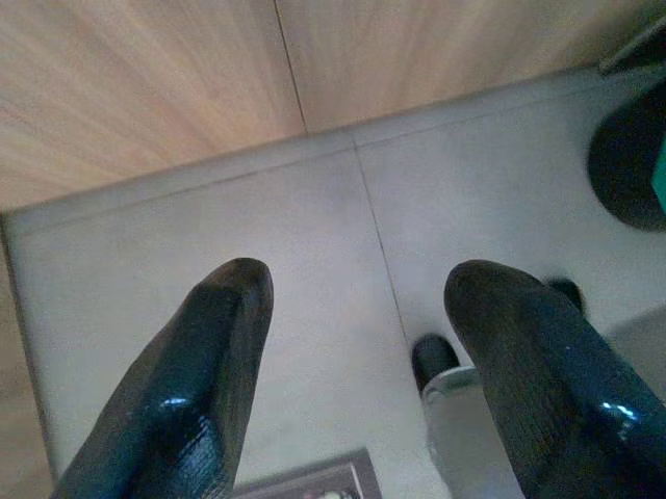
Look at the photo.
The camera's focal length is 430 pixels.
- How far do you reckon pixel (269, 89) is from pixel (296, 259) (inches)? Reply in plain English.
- As the crow flies, pixel (269, 89) to pixel (296, 259) is 10.1 in.
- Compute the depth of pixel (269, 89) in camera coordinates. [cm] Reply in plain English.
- The range from the camera to pixel (269, 89) is 47.6 cm.
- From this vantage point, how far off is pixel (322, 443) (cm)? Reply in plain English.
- The camera sees pixel (322, 443) at a depth of 61.1 cm.
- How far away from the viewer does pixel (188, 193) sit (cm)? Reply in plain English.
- Pixel (188, 193) appears at a camera distance of 64.6 cm.
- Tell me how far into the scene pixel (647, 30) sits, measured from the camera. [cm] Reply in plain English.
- Measured from the camera, pixel (647, 30) is 56.7 cm away.
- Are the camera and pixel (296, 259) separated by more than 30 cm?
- Yes
